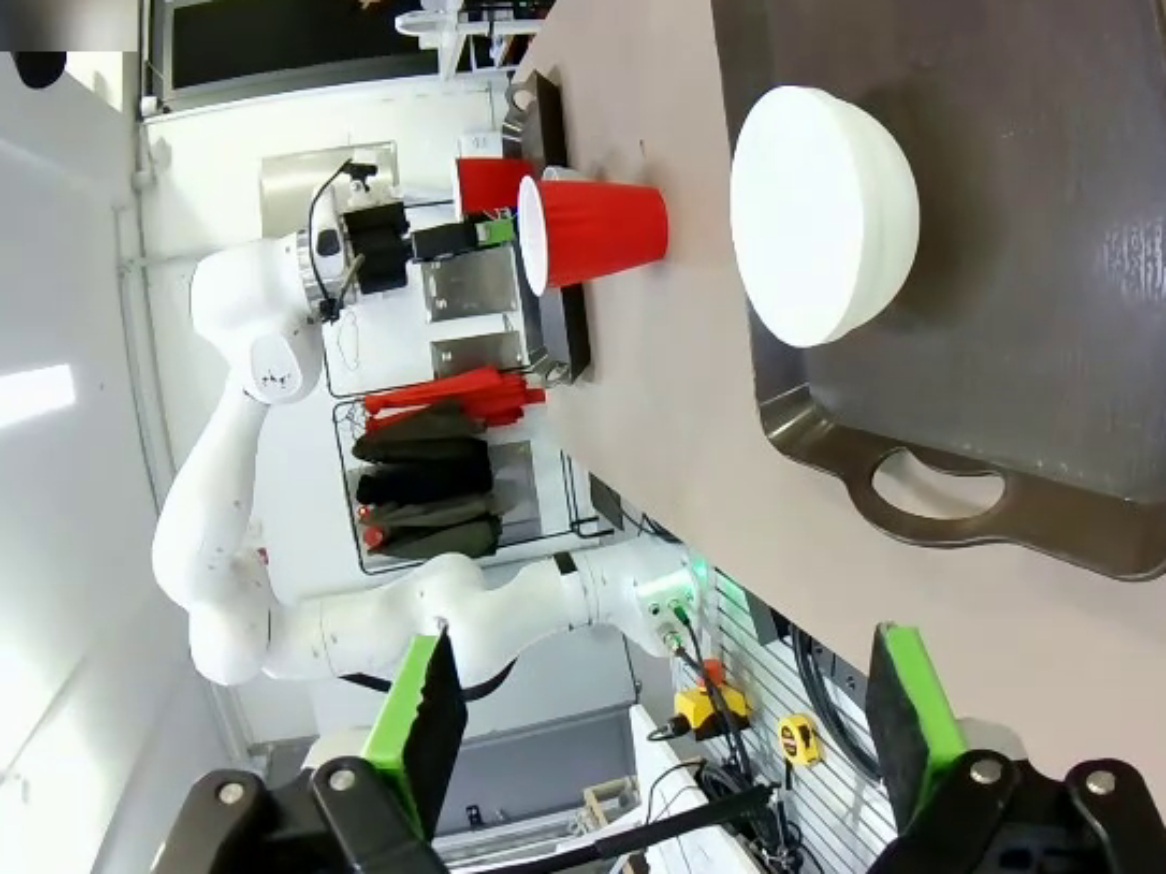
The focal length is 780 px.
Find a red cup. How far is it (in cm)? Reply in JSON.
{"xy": [585, 230], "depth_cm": 58.3}
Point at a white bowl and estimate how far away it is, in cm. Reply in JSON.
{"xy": [823, 187], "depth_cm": 29.8}
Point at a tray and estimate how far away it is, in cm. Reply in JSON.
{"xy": [995, 26], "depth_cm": 24.8}
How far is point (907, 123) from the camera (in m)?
0.312
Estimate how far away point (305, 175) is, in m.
3.788
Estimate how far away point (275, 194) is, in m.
3.745
